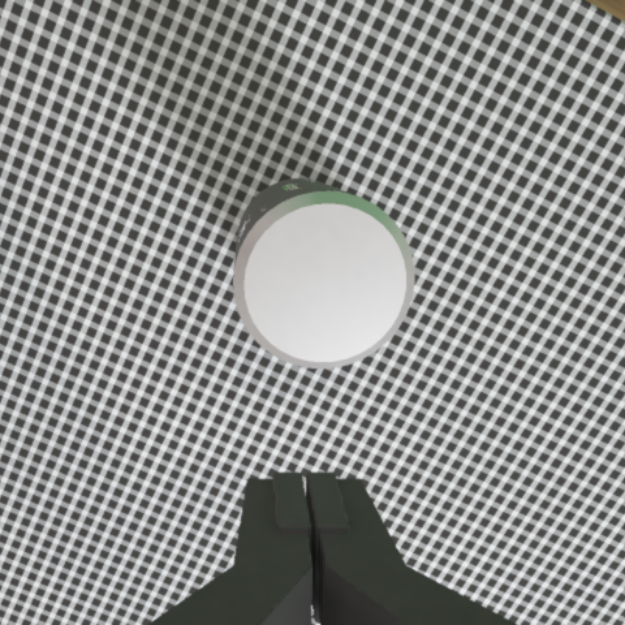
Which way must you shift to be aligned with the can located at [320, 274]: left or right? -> Right
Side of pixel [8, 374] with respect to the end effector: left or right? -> Left
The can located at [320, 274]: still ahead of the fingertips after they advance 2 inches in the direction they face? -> Yes
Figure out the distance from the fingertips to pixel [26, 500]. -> 12.2 inches
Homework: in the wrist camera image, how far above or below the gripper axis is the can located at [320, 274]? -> 1.1 inches up
